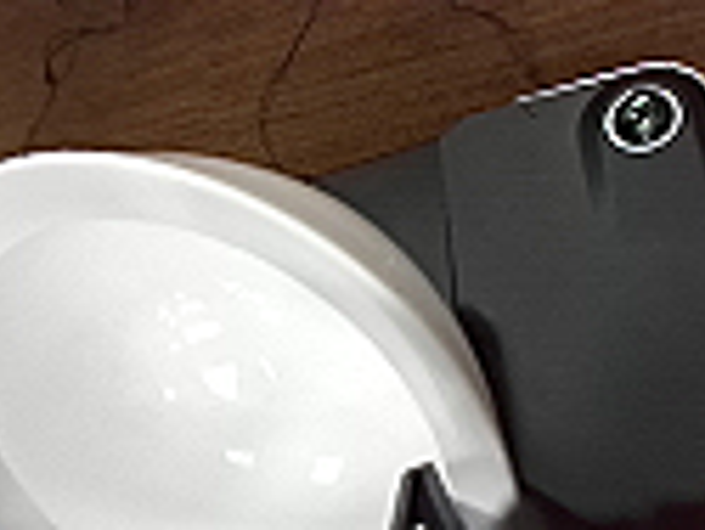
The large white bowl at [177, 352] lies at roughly 16.3 cm from the camera.
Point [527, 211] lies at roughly 43.6 cm from the camera.
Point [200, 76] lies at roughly 88.6 cm from the camera.
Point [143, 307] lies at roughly 15.9 cm from the camera.
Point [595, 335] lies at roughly 39.1 cm from the camera.
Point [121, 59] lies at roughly 95.2 cm from the camera.
